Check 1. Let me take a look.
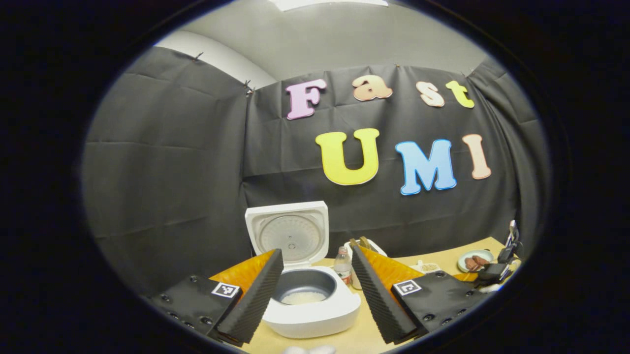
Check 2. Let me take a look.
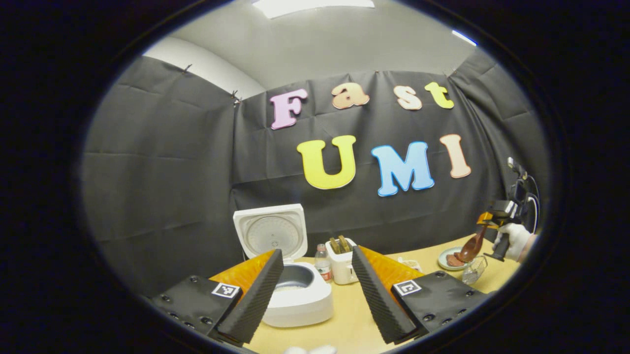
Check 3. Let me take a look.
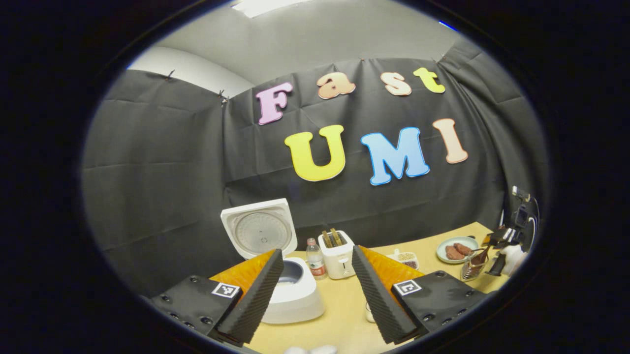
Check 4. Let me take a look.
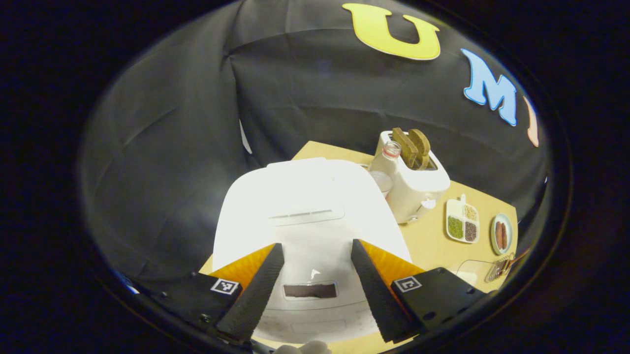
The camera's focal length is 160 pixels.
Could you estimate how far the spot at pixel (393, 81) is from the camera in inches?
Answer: 10.6 inches
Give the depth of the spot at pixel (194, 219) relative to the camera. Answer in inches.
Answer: 19.0 inches
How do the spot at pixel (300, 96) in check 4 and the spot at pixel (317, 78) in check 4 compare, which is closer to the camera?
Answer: The spot at pixel (317, 78) in check 4
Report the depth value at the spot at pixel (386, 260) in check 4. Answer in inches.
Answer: 4.1 inches
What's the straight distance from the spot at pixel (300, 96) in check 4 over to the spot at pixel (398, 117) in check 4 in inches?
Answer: 10.4 inches
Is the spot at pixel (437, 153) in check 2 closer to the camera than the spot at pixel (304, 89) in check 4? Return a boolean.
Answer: False
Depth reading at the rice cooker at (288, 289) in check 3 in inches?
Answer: 12.5 inches
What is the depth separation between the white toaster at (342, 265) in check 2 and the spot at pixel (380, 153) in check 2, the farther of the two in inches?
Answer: 11.9 inches
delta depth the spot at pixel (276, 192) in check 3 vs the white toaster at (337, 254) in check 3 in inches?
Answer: 16.6 inches
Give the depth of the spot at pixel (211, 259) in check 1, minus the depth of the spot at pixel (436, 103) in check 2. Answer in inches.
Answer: -4.8 inches
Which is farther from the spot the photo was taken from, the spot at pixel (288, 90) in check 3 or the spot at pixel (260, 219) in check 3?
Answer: The spot at pixel (288, 90) in check 3
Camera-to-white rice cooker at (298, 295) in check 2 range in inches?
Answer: 11.8 inches
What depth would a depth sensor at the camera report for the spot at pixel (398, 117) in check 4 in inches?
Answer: 13.0 inches
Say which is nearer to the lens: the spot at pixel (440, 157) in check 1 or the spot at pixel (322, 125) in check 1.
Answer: The spot at pixel (440, 157) in check 1
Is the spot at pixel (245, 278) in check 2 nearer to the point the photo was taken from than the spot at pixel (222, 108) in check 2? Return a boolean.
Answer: True
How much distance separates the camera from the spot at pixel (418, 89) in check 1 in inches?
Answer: 26.7 inches
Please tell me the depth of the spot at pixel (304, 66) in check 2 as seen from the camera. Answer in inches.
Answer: 72.6 inches
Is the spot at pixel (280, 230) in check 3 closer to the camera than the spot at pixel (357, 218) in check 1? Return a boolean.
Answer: True
